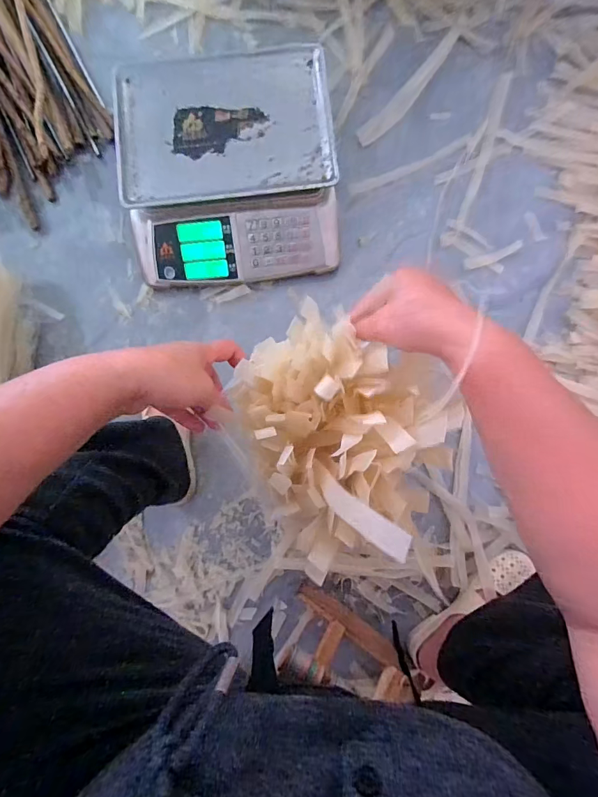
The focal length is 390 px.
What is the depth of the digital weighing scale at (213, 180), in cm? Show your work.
Edges: (225, 54), (225, 284)
True span ≈ 38.7 cm
Span in pixels = 284 − 54 = 230 px
Depth = focal length × true span / span in pixels = 390 × 38.7 / 230 = 65.6 cm
